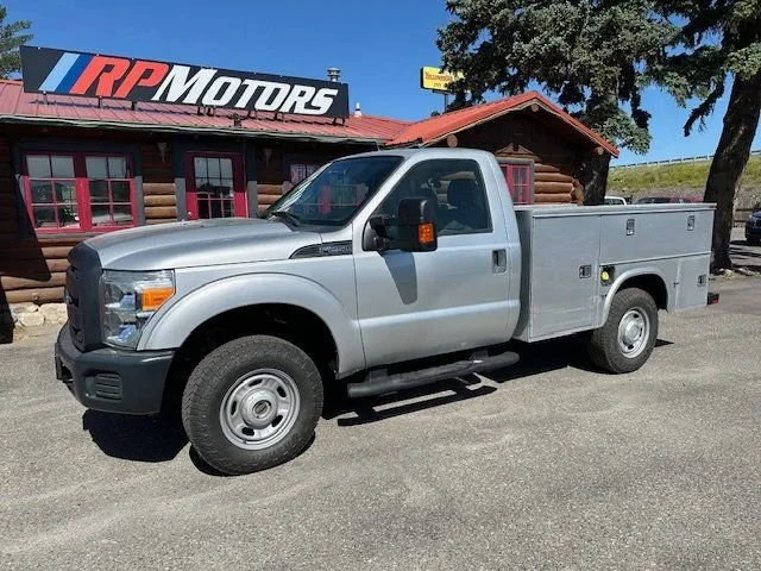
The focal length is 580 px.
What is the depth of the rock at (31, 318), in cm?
878.1
